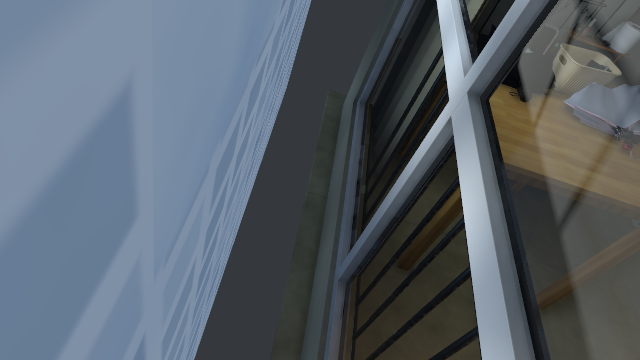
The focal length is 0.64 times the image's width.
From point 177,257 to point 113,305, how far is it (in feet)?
0.93

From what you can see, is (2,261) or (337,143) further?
(337,143)

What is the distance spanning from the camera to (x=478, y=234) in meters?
0.60

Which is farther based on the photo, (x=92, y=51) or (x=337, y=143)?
(x=337, y=143)

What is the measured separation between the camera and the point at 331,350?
1205 mm

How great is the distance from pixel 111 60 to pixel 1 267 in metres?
0.12

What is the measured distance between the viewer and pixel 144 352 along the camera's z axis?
0.63 metres

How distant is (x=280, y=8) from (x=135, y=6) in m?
0.91

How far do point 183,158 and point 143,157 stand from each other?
0.15 m

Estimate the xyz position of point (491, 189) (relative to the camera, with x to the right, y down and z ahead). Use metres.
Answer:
(0.259, 0.014, 0.631)

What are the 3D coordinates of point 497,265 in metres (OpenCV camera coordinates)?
(0.228, 0.110, 0.536)

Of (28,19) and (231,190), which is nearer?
(28,19)

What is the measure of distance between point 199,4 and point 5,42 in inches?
9.45

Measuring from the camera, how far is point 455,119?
813 mm

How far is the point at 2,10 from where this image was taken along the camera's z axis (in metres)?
0.14

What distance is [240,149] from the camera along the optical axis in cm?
118.3

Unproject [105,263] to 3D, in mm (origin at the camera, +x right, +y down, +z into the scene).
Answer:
(-167, 65, 325)

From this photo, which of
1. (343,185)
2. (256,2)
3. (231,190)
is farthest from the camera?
(343,185)

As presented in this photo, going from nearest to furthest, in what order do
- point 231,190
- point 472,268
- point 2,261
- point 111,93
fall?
point 2,261 < point 111,93 < point 472,268 < point 231,190

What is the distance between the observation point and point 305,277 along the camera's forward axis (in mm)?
1675

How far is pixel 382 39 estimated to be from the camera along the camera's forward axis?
1845 millimetres

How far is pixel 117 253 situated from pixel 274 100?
2.08 metres

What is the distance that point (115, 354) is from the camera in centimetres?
45.0
